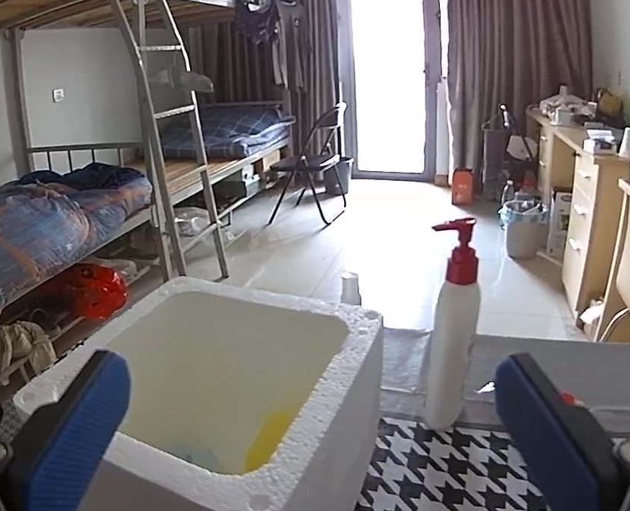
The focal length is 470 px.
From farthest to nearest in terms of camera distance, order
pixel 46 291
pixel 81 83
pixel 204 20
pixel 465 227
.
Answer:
pixel 204 20
pixel 81 83
pixel 46 291
pixel 465 227

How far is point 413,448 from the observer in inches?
14.98

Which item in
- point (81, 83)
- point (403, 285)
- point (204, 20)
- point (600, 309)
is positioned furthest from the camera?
point (204, 20)

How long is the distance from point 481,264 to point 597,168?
992mm

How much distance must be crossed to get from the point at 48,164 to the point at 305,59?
217.2 cm

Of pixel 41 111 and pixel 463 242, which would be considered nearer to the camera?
pixel 463 242

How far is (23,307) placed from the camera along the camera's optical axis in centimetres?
169.3

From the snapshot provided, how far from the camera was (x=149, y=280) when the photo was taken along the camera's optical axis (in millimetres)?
2260

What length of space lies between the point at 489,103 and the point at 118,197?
2.754 metres

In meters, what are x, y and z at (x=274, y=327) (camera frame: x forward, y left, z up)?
(0.315, 0.028, -0.049)

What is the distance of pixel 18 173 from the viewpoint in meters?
2.210

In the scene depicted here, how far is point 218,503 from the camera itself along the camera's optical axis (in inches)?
6.44

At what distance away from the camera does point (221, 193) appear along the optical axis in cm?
308.8

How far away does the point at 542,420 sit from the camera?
3.27 inches

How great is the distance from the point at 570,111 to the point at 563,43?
1137 millimetres

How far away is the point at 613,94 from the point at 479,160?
1.236 metres

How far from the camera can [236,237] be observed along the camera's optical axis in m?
2.838

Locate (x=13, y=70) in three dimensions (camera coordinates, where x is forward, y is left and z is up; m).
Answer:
(2.032, 1.686, 1.007)

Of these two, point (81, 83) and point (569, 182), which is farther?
point (81, 83)

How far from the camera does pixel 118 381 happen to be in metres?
0.104

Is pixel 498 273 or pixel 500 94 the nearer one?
pixel 498 273

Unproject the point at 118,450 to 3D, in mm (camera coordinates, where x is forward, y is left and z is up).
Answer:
(187, 90, -91)

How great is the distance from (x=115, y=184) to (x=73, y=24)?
1.333 m
